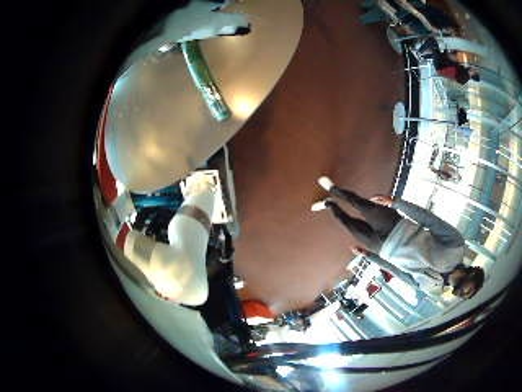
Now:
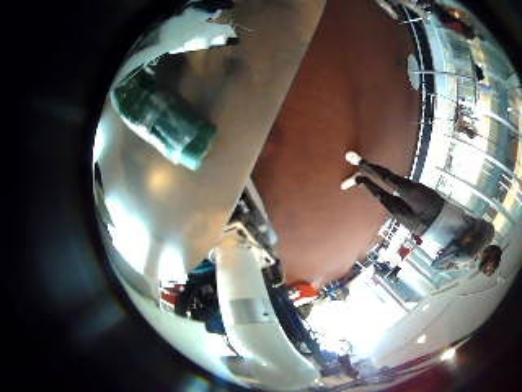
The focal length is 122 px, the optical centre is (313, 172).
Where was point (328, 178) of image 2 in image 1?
[300, 199]
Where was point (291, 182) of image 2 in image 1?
[265, 191]
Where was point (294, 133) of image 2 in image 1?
[277, 149]
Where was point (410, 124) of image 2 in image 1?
[387, 165]
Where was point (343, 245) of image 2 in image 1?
[307, 272]
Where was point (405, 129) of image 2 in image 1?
[381, 168]
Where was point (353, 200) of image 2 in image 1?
[322, 226]
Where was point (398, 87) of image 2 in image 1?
[381, 130]
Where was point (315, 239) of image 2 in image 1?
[278, 257]
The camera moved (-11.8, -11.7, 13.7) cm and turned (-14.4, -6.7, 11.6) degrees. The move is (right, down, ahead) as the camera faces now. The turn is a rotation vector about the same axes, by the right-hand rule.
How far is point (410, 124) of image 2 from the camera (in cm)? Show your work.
Match in image 1: (387, 165)
Lens distortion: too large to triangulate
Estimated depth ≈ 163.1 cm
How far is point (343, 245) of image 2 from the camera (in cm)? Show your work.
Match in image 1: (307, 272)
Lens distortion: too large to triangulate
Estimated depth ≈ 215.1 cm
